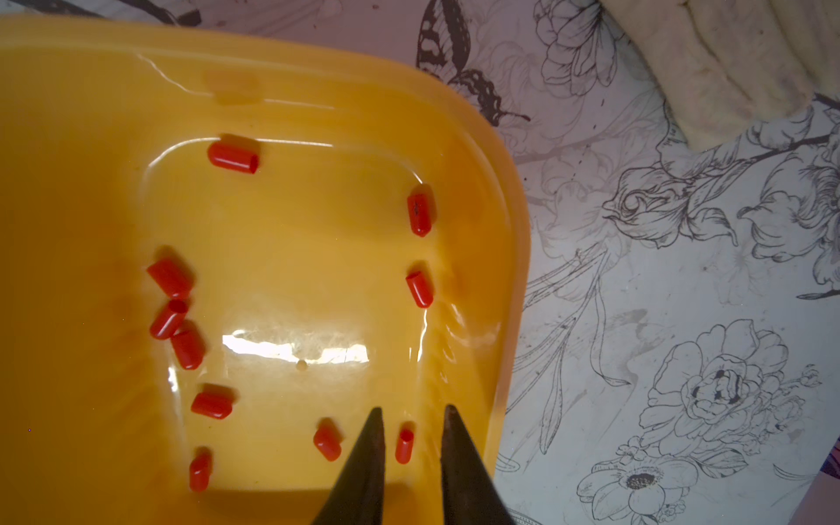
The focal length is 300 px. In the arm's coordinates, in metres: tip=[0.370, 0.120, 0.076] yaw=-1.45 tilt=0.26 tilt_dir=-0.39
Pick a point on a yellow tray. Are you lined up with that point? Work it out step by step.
Yellow tray: at (499, 204)
Going straight down, the gripper lands at: (398, 326)
Gap right in the image ≈ 0.025 m
Gap up in the image ≈ 0.065 m
Image right, in the arm's axes = (cos(yaw), sin(yaw)) = (cos(-1.45), sin(-1.45)) = (0.121, -0.993)
Image up, in the arm's axes = (-sin(yaw), cos(yaw)) = (0.993, 0.121)
Move = gap right * image right + gap up * image up = 0.025 * (0.121, -0.993) + 0.065 * (0.993, 0.121) = (0.068, -0.017) m
New position = tip + move = (0.370, 0.120) + (0.068, -0.017) = (0.438, 0.103) m
Length of the move = sqrt(0.068^2 + (-0.017)^2) = 0.070 m
Lined up (within 0.02 m)? 0.070 >= 0.02, so no
